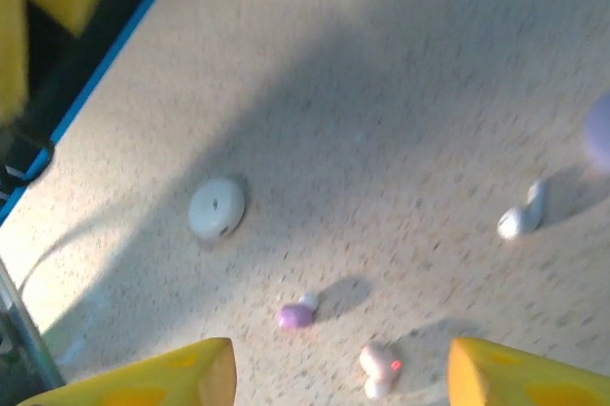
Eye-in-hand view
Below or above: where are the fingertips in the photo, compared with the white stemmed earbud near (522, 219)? Below.
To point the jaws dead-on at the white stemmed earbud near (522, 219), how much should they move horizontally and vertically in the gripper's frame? Right: 90 millimetres, then down: 31 millimetres.
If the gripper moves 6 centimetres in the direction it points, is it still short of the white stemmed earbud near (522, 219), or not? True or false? True.
